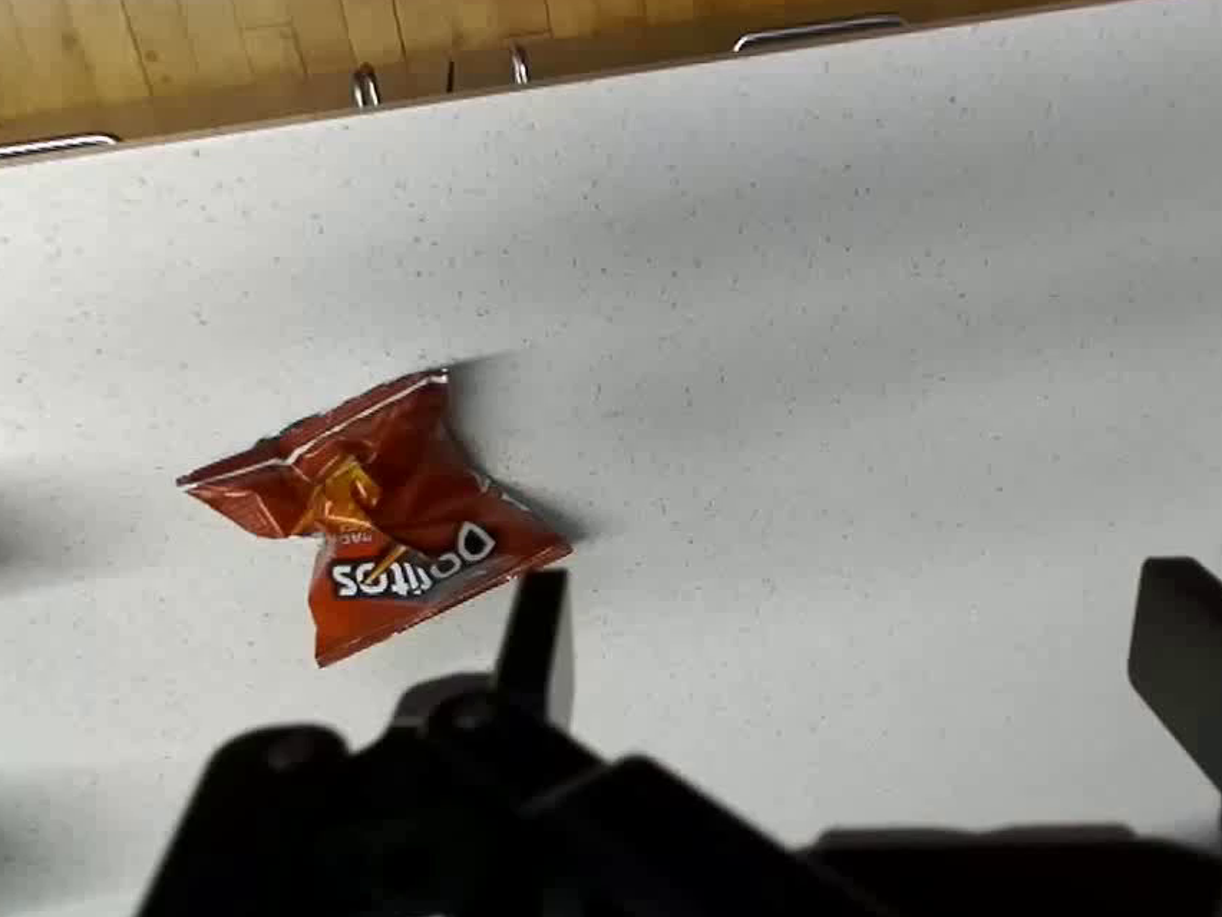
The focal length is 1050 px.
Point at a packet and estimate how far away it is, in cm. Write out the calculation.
Position in the image: (363, 478)
Edge pixels: (326, 413), (422, 620)
Size in the image = √((422 - 326)² + (620 - 413)²) = 228 px
Real size ≈ 10.8 cm
Distance from the camera = focal length · real size / size in the image = 1050 · 10.8 / 228 = 49.7 cm
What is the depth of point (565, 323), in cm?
51.2
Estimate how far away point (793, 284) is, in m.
0.52
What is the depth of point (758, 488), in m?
0.57
